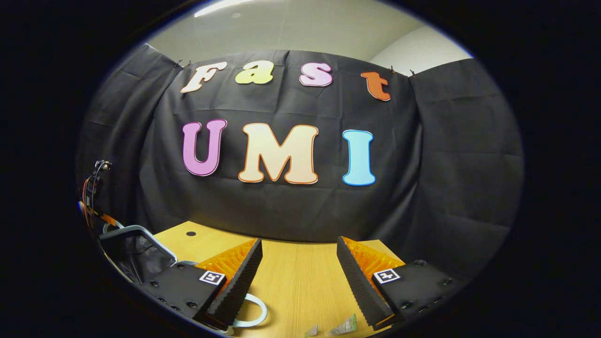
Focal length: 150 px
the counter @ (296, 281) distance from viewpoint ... 382 millimeters.
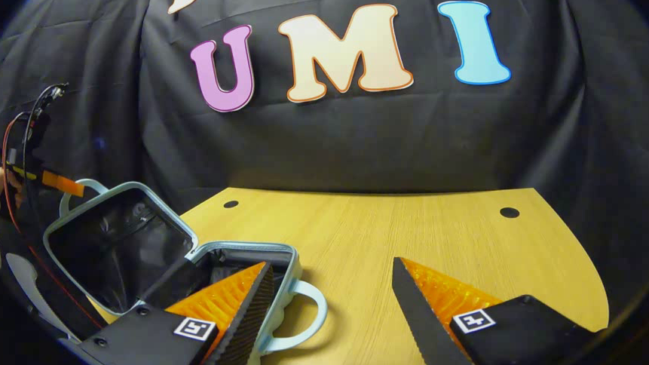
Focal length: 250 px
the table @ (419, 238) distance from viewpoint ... 503 millimeters.
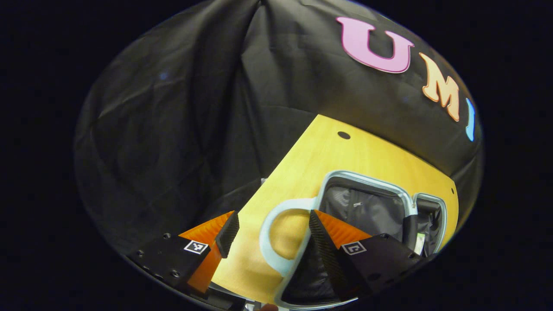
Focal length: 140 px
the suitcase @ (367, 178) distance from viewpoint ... 226 millimeters.
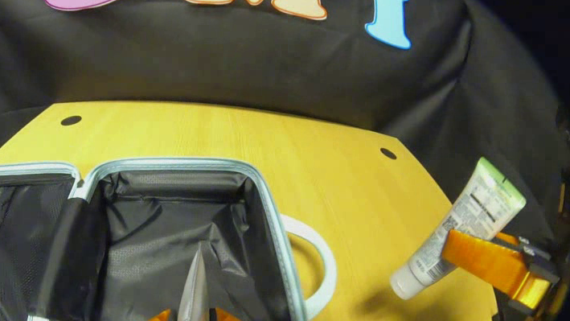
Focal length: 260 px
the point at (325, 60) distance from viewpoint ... 640 millimeters.
